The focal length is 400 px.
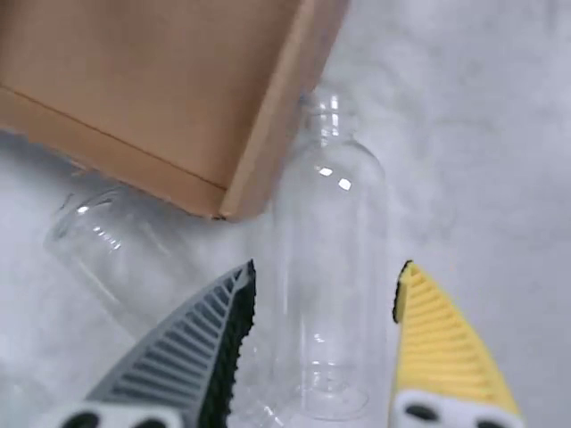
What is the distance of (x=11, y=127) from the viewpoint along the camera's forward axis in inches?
6.14

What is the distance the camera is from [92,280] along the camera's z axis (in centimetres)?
19.4

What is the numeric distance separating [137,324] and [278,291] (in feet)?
0.229

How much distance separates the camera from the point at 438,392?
8.0 centimetres

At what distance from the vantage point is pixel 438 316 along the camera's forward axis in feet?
0.334

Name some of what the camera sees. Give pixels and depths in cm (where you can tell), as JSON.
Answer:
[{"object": "clear bottle", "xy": [329, 268]}, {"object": "cardboard box", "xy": [179, 99], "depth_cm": 18.3}]

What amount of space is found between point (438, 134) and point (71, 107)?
0.170 meters

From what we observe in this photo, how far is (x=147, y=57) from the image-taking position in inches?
7.23

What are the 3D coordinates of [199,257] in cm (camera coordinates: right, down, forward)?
(-4.1, 2.0, 18.6)

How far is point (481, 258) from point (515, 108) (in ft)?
0.207

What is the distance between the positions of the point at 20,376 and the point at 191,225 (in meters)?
0.118

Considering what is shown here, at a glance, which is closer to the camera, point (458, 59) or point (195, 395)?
point (195, 395)

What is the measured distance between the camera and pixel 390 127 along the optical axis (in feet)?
0.569

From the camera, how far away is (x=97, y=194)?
0.633ft

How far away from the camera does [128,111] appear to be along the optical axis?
7.42 inches

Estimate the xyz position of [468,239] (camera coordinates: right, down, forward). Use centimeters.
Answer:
(7.6, 1.0, 16.9)
